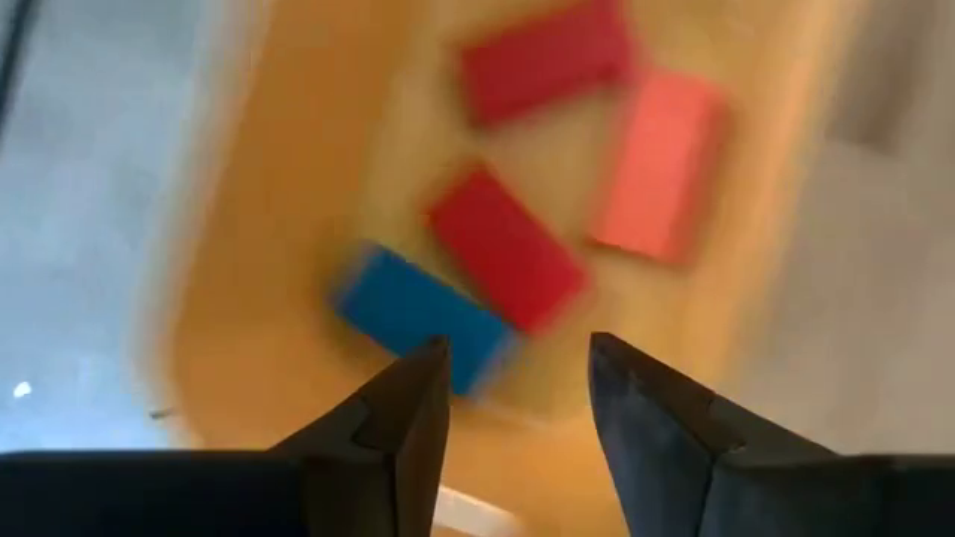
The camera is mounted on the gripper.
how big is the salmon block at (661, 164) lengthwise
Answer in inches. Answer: Maybe 2.3 inches.
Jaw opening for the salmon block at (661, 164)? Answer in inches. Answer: I'd estimate 1.3 inches.
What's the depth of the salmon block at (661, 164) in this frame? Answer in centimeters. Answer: Looks like 15.6 centimeters.
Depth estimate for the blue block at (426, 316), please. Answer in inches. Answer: 6.5 inches.
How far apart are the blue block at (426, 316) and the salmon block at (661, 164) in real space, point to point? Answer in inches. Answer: The distance is about 3.6 inches.
